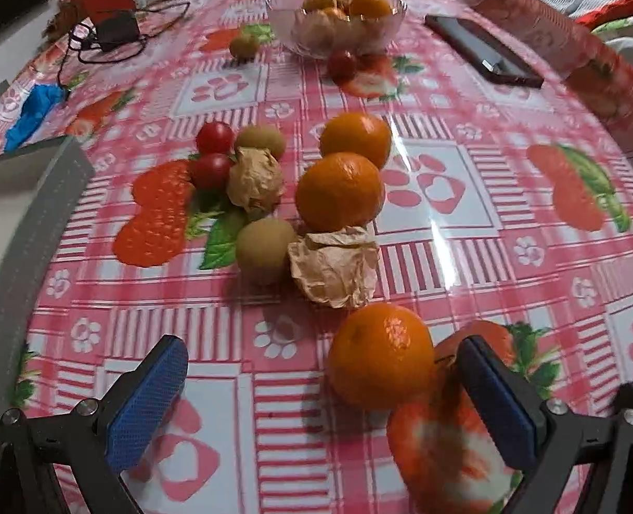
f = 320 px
(1) Depth to the husked fruit near (335, 268), please.
Solution: 111 millimeters
(2) Depth of the brown round fruit near (267, 249) from the viewer?
Solution: 117 millimeters
(3) Depth to the point at (396, 152), please.
Solution: 169 millimeters
